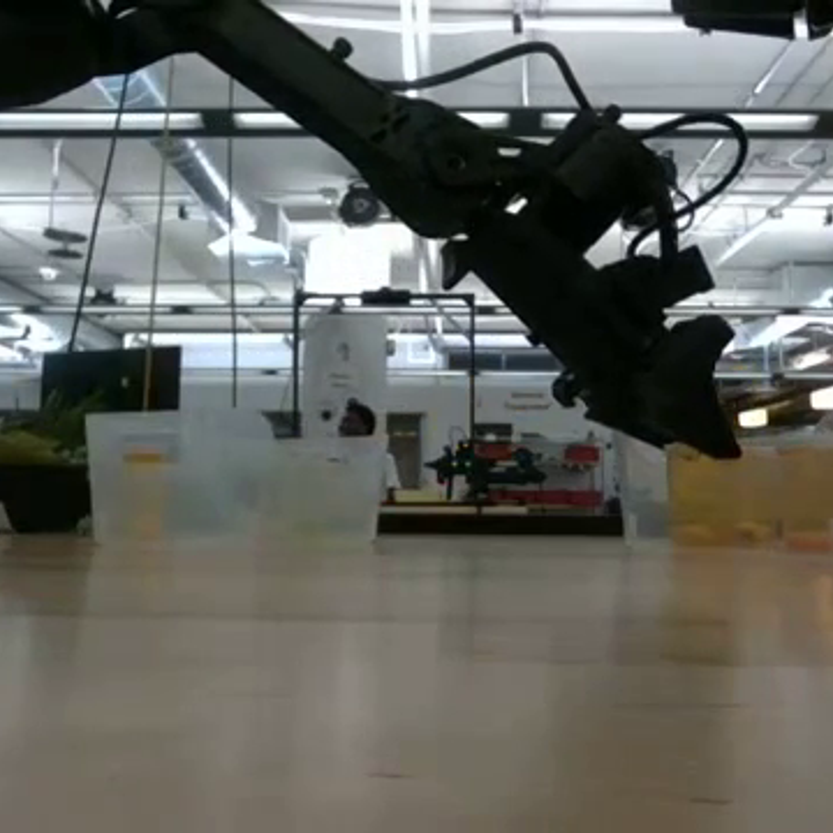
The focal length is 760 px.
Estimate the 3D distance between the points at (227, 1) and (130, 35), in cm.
8.0
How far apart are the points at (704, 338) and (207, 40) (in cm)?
33.2
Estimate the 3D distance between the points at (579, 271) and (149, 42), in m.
0.30
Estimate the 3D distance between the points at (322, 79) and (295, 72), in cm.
1.6
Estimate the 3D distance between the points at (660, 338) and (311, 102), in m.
0.25
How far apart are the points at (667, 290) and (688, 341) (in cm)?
8.1
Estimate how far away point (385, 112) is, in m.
0.45
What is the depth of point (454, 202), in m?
0.45
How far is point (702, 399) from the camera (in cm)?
45.9
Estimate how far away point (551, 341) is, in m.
0.47
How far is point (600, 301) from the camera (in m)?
0.46
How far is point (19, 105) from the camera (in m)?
0.45
